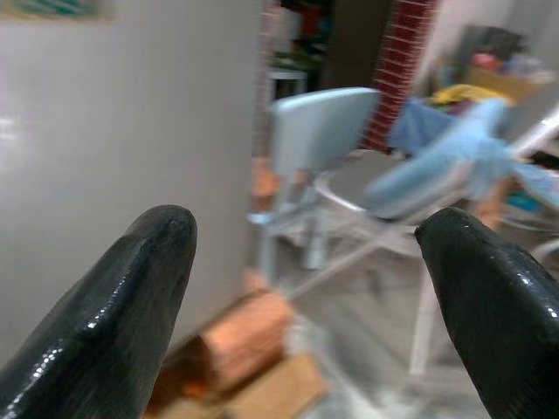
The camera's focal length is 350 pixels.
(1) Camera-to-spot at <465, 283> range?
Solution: 8 cm.
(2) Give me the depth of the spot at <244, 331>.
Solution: 79 cm.
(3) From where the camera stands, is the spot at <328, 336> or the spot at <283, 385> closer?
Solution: The spot at <283, 385>.
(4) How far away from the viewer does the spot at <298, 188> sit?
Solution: 97 cm.
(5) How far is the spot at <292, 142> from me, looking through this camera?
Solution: 81 cm.
